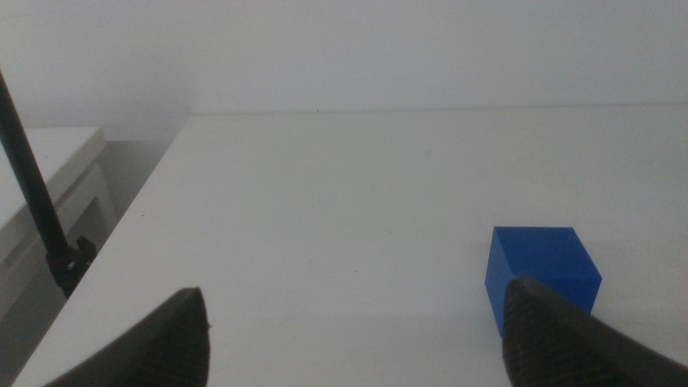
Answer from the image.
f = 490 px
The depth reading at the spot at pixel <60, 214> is 0.54 metres.
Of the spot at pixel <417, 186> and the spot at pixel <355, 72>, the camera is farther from the spot at pixel <355, 72>.
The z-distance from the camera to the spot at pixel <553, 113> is 0.61 metres.
